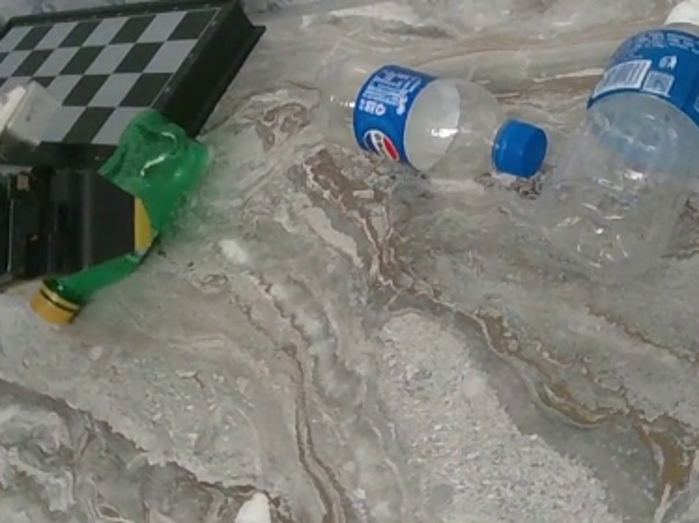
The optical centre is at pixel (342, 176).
Q: From the gripper camera's point of view, where exactly is the green bottle? Please answer with x, y, z in cm using the axes x right, y up, z backward.
A: -12.7, 0.8, -50.9
